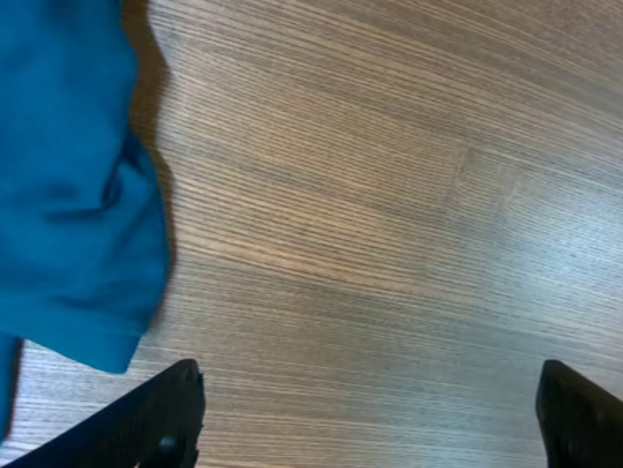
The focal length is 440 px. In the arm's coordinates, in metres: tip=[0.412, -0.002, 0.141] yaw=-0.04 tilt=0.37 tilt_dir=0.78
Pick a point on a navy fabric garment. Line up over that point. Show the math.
Navy fabric garment: pixel (54, 234)
Spot straight below the gripper: (301, 235)
Error right in the picture ~ -0.107 m
Error up in the picture ~ 0.011 m
Picture right, in the arm's axes = (cos(yaw), sin(yaw)) = (cos(-0.04), sin(-0.04)) = (0.999, -0.040)
Picture up, in the arm's axes = (-sin(yaw), cos(yaw)) = (0.040, 0.999)
Move = error right * picture right + error up * picture up = -0.107 * (0.999, -0.040) + 0.011 * (0.040, 0.999) = (-0.106, 0.015) m
New position = tip + move = (0.412, -0.002) + (-0.106, 0.015) = (0.306, 0.013) m
Length of the move = sqrt((-0.106)**2 + 0.015**2) = 0.107 m
Lined up before moving (within 0.02 m)? 0.107 >= 0.02, so no
